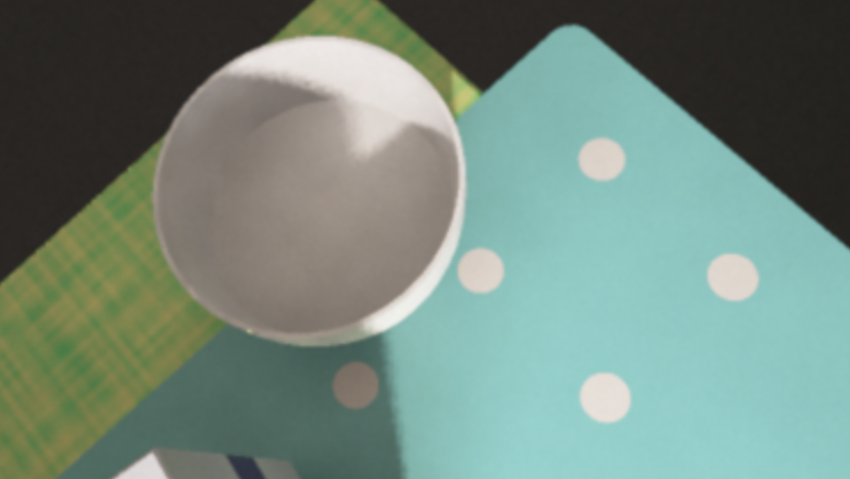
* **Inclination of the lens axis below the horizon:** 74°
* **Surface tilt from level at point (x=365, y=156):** 0°
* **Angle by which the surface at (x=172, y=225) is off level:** 87°
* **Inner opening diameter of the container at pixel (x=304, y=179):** 99 mm
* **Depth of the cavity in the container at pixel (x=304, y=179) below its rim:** 38 mm
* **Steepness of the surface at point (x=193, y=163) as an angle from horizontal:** 84°
